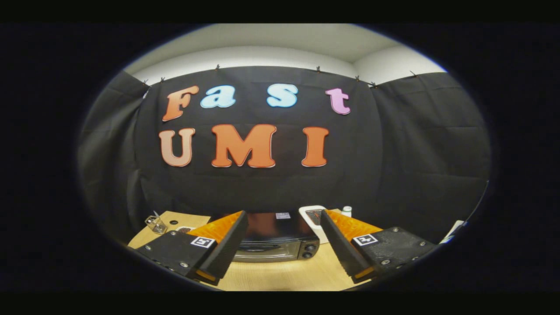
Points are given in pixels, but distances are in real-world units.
What's the straight distance from the point at (172, 183) over to the point at (301, 112)? -> Around 40.3 in.
What's the depth to the point at (318, 104)? -> 32.6 in.
What's the depth of the point at (172, 183) in this frame? -> 30.3 in from the camera.
What's the distance from my viewpoint to the point at (334, 175)? -> Estimated at 35.6 in.
